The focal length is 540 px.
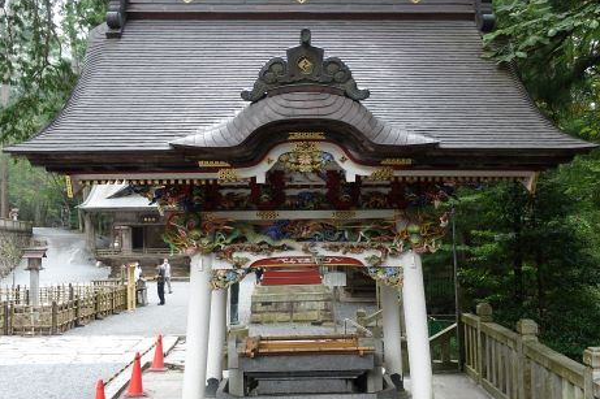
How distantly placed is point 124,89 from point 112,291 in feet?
48.7

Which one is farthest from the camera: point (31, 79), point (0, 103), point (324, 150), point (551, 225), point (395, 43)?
point (0, 103)

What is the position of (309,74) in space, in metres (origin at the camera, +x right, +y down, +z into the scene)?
(0.09, -1.18, 5.19)

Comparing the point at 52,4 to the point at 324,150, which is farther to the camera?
the point at 52,4

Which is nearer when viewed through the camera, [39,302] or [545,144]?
[545,144]

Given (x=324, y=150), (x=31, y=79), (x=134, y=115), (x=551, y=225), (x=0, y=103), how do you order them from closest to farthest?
(x=324, y=150) < (x=134, y=115) < (x=551, y=225) < (x=31, y=79) < (x=0, y=103)

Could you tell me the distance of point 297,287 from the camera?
18044 mm

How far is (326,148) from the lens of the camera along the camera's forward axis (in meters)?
5.26

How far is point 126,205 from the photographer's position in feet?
106

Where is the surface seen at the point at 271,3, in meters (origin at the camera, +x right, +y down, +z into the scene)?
(-0.41, -2.89, 8.14)

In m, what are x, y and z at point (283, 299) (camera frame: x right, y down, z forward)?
(-0.55, 3.30, 17.70)

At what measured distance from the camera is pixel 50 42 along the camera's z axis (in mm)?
17819

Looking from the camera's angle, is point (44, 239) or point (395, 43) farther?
point (44, 239)

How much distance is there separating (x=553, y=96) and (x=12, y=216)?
137 feet

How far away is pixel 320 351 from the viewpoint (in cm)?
672

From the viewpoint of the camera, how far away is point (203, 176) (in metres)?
5.49

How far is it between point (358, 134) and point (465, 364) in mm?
5787

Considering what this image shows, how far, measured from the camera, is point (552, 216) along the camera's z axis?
10064 millimetres

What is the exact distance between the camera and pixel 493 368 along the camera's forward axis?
754 centimetres

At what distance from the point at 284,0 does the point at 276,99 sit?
11.9 ft

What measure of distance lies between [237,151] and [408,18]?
443 centimetres

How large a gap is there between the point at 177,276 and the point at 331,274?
972 inches

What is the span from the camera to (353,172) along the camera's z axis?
5.25 metres
